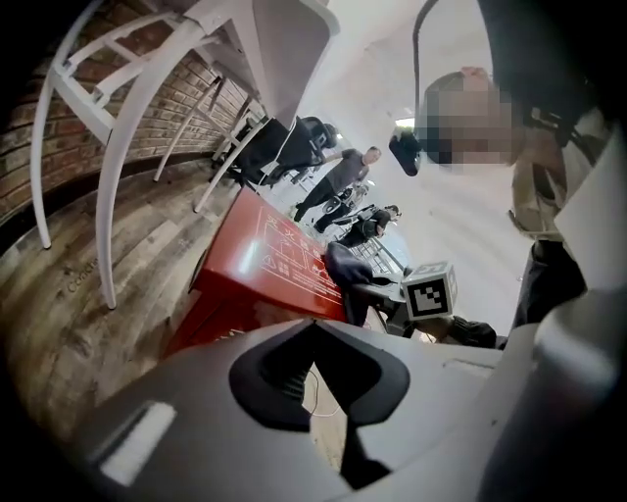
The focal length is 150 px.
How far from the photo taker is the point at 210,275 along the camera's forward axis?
3.97 inches

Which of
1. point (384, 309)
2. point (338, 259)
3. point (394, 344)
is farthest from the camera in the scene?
point (338, 259)

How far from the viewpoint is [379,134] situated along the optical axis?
3.011m

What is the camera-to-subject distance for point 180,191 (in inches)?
30.11

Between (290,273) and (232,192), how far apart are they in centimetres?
153.6

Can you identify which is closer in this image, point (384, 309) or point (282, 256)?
point (282, 256)

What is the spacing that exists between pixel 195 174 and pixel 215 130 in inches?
19.66

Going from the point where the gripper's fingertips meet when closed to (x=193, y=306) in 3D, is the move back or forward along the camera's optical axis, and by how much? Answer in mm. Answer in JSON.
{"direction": "forward", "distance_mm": 23}

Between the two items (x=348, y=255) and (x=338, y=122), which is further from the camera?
(x=338, y=122)

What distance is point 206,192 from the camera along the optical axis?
2.426ft

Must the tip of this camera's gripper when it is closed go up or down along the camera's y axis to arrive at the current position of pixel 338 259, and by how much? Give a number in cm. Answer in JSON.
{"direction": "up", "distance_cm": 3.3}

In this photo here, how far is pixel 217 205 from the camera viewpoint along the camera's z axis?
1.035m

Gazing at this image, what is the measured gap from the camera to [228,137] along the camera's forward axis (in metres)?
0.606

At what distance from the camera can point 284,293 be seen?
0.155m

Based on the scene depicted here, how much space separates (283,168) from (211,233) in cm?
86.2

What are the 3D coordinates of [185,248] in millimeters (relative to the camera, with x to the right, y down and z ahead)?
(-626, -2, 597)

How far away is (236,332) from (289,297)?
109mm

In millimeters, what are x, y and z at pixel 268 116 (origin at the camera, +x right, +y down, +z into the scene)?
(-216, -658, 569)

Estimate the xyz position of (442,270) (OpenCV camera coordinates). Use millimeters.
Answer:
(180, 29, 166)

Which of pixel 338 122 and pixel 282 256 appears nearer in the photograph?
pixel 282 256

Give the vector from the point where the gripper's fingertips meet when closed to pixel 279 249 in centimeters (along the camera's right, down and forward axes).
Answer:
(-5.3, -5.3, 9.0)

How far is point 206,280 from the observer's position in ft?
0.335

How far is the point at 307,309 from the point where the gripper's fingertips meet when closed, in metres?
0.066

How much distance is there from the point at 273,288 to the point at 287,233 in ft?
0.405

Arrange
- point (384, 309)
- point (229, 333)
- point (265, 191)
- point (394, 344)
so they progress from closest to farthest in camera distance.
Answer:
point (394, 344) < point (229, 333) < point (384, 309) < point (265, 191)

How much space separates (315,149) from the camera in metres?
1.023

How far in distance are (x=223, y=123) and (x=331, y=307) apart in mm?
1828
